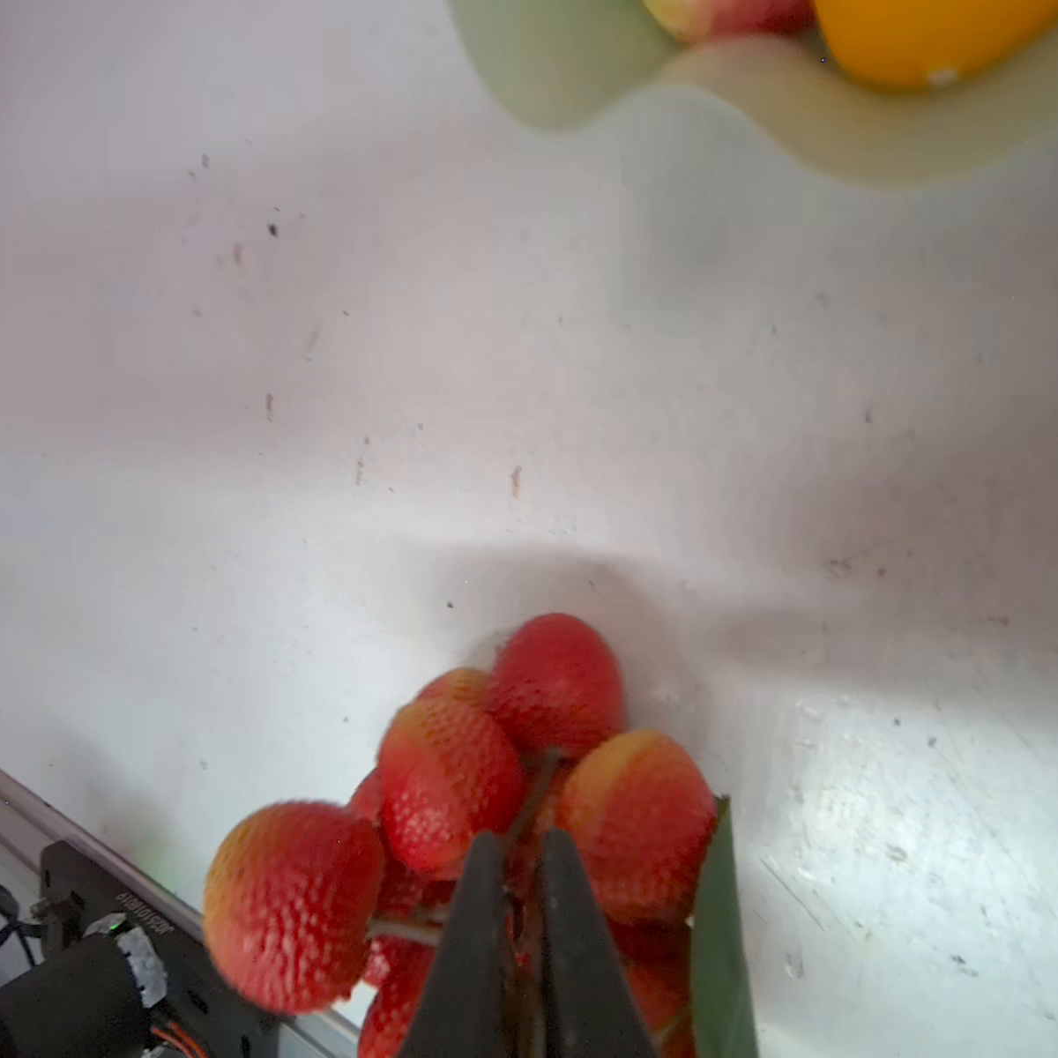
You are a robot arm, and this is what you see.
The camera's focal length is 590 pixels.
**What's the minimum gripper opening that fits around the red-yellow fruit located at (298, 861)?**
0.034 m.

